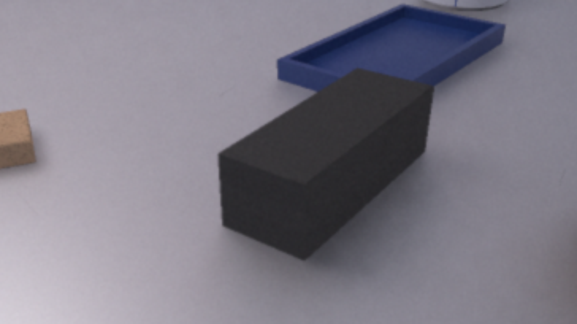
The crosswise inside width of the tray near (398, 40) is 0.081 meters.
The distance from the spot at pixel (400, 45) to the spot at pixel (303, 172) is 0.269 meters.
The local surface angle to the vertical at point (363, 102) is 90°.
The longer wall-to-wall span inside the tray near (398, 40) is 0.157 meters.
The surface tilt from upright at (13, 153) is 1°.
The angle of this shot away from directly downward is 61°.
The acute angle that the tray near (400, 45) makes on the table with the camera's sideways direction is 51°.
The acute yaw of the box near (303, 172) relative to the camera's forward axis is 34°.
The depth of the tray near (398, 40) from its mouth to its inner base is 0.009 meters.
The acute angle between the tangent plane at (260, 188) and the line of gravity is 0°.
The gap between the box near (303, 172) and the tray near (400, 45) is 0.034 meters.
